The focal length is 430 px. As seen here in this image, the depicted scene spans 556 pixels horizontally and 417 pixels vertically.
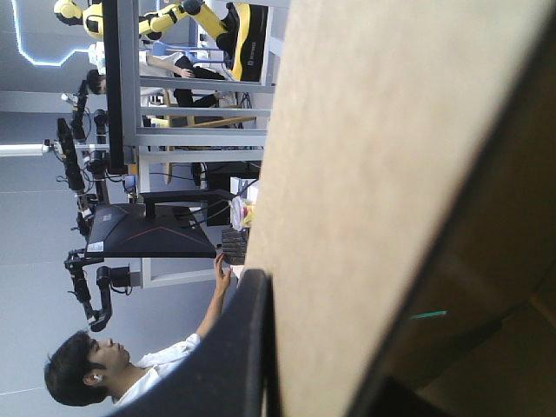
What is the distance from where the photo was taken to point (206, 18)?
3400 mm

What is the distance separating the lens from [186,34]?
4.944m

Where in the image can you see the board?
(373, 174)

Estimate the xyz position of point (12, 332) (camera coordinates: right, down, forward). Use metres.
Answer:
(-1.683, 0.937, 2.795)

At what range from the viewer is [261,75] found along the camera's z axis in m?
3.487

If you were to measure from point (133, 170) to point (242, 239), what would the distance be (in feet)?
2.281

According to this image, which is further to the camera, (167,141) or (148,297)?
(148,297)

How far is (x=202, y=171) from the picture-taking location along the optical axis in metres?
2.549

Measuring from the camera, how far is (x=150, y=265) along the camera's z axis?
247.2 cm

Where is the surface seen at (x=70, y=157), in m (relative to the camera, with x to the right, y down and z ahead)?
(-0.996, -0.144, 2.122)

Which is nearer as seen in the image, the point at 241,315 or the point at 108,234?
the point at 241,315

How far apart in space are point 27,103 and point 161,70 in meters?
2.163

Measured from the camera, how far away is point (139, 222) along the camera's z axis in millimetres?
1609

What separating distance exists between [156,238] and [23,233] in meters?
2.563

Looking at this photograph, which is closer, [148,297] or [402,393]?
[402,393]

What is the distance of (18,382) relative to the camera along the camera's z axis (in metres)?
2.550

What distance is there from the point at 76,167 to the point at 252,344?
229.1 cm

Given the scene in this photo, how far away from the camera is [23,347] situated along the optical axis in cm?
273.0
